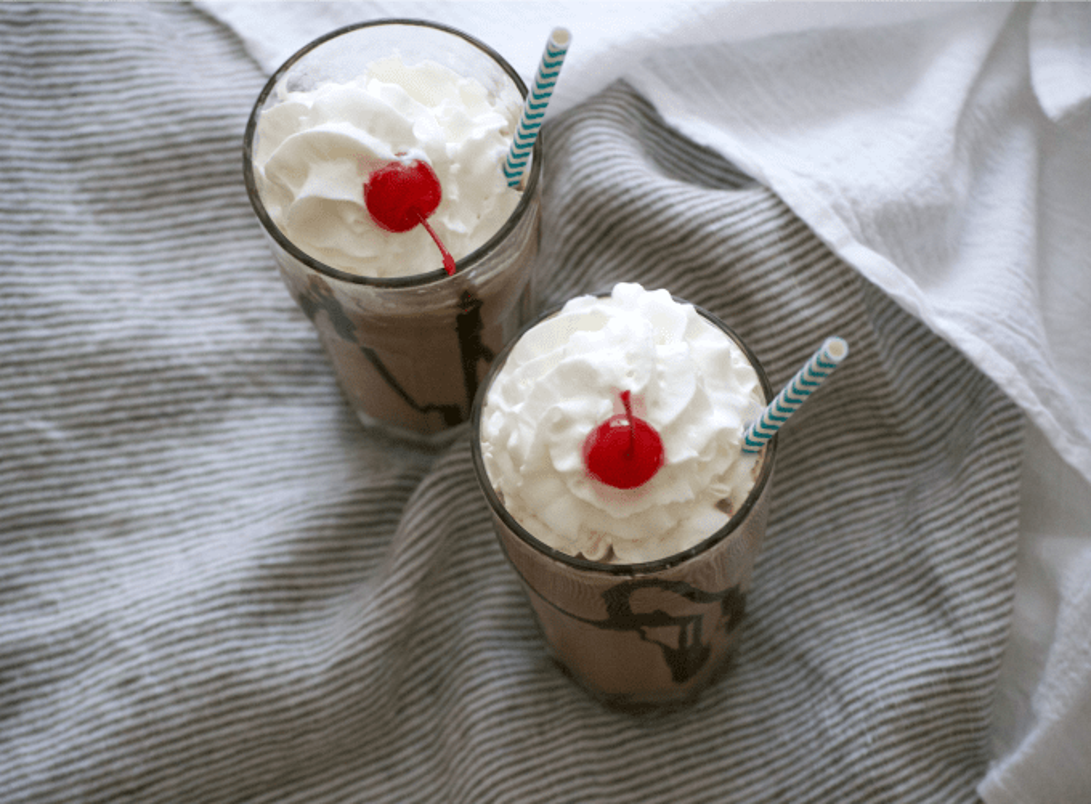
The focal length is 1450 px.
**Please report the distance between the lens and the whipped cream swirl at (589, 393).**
39.2 centimetres

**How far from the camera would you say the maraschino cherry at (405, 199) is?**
41.0 centimetres

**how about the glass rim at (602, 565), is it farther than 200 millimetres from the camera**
yes

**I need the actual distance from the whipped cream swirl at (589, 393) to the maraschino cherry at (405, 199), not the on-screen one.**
7.8 centimetres

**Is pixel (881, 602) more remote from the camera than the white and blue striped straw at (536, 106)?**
yes

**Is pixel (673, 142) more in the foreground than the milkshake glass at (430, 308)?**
no

